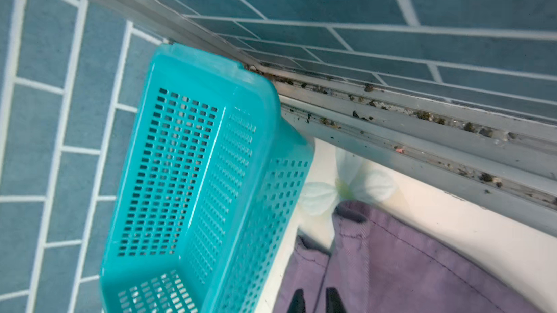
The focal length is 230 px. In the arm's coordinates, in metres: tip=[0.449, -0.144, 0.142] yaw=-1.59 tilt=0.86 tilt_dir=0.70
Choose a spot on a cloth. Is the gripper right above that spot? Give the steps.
Cloth: pixel (429, 309)
Where the gripper would land: (401, 248)
Offset right in the image ~ 0.019 m
Offset up in the image ~ -0.043 m
Image right, in the arm's axes = (cos(yaw), sin(yaw)) = (cos(-1.59), sin(-1.59)) = (-0.019, -1.000)
Image up, in the arm's axes = (-sin(yaw), cos(yaw)) = (1.000, -0.019)
Move = offset right * image right + offset up * image up = 0.019 * (-0.019, -1.000) + (-0.043) * (1.000, -0.019) = (-0.043, -0.018) m
New position = tip + move = (0.449, -0.144) + (-0.043, -0.018) = (0.406, -0.162) m
Length of the move = sqrt((-0.043)**2 + (-0.018)**2) = 0.047 m
Lined up (within 0.02 m)? 0.047 >= 0.02, so no
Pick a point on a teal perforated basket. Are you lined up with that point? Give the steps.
Teal perforated basket: pixel (218, 162)
Where the gripper would land: (401, 248)
Offset right in the image ~ -0.277 m
Offset up in the image ~ 0.093 m
Image right, in the arm's axes = (cos(yaw), sin(yaw)) = (cos(-1.59), sin(-1.59)) = (-0.019, -1.000)
Image up, in the arm's axes = (-sin(yaw), cos(yaw)) = (1.000, -0.019)
Move = offset right * image right + offset up * image up = -0.277 * (-0.019, -1.000) + 0.093 * (1.000, -0.019) = (0.098, 0.275) m
New position = tip + move = (0.449, -0.144) + (0.098, 0.275) = (0.547, 0.131) m
Length of the move = sqrt(0.098**2 + 0.275**2) = 0.292 m
Lined up (within 0.02 m)? 0.292 >= 0.02, so no
